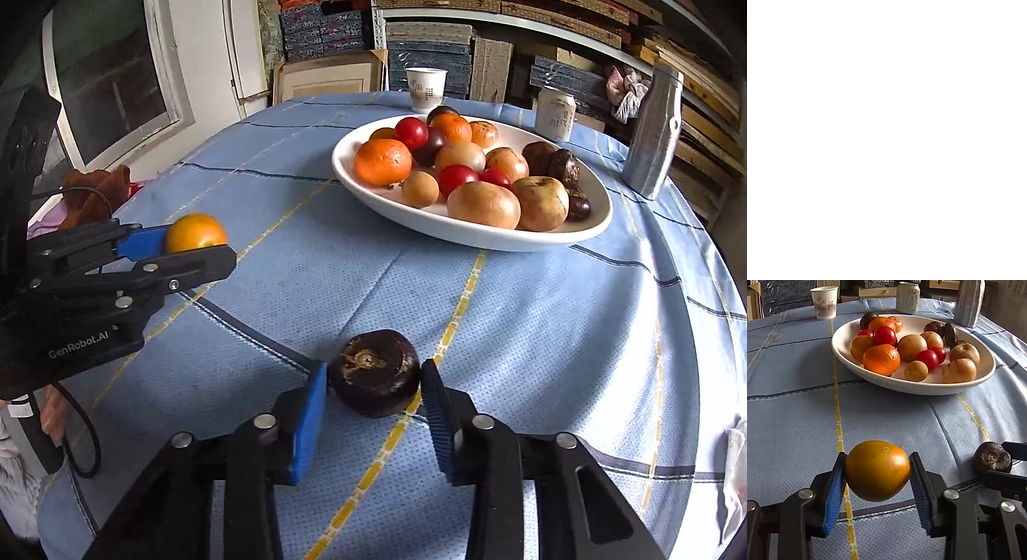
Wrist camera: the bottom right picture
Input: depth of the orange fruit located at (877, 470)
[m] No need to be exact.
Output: Approximately 0.09 metres.
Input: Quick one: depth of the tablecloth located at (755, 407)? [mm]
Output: Approximately 209 millimetres.
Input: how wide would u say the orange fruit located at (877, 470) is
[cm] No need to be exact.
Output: Approximately 4 centimetres.
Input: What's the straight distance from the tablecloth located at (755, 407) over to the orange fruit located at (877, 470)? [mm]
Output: Approximately 196 millimetres.
